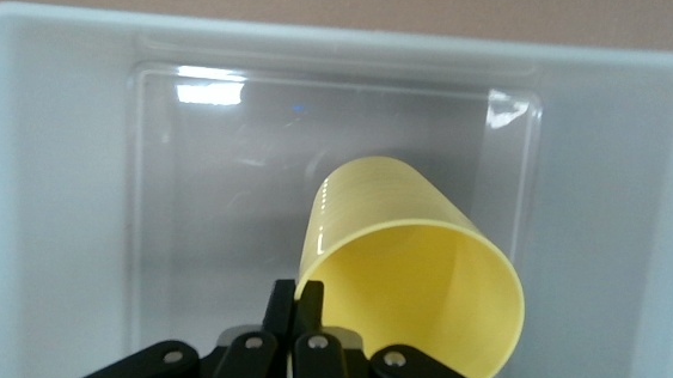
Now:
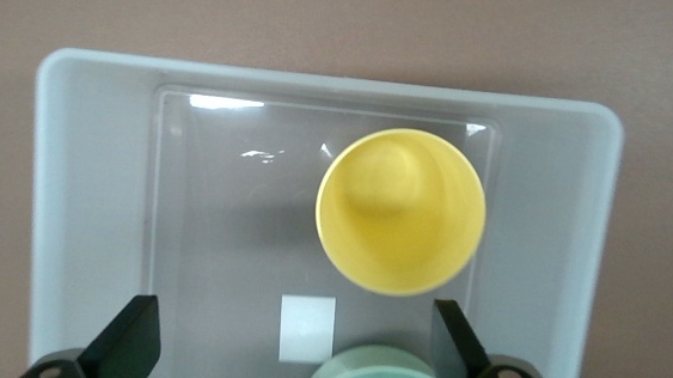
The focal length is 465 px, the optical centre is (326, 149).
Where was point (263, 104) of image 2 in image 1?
[258, 82]
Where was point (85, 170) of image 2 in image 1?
[45, 165]
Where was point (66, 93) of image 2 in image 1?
[12, 66]
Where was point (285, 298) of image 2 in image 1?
hidden
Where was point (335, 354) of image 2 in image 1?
out of view
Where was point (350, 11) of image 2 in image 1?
out of view
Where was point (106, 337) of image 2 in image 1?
on the gripper
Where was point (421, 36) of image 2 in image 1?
out of view
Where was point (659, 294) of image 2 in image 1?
out of view
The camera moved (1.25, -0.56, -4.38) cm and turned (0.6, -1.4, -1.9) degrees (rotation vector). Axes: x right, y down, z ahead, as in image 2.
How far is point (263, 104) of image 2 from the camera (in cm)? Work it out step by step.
Same point in image 1: (258, 82)
Lens distortion: small
Without the rotation = (258, 82) rotated by (-0.6, 1.4, 1.9) degrees = (272, 85)
Disparity in y = 85 - 104 = -19 px
Pixels from centre = 85 - 149 = -64 px
Depth = (focal length × move down - pixels from centre × move ahead) / disparity = (465 × (-0.56) - (-64) × (-4.38)) / (-19) = (-260.4 - 280.32) / (-19) = -540.72 / (-19) = 28.5 cm
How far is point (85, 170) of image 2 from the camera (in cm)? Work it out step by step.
Same point in image 1: (45, 165)
Lens distortion: small
Without the rotation = (45, 165) rotated by (-0.6, 1.4, 1.9) degrees = (60, 161)
Disparity in x = 60 - 85 = -25 px
Pixels from centre = 60 - 326 = -266 px
Depth = (focal length × move right - pixels from centre × move ahead) / disparity = (465 × 1.25 - (-266) × (-4.38)) / (-25) = (581.25 - 1165.08) / (-25) = -583.83 / (-25) = 23.4 cm
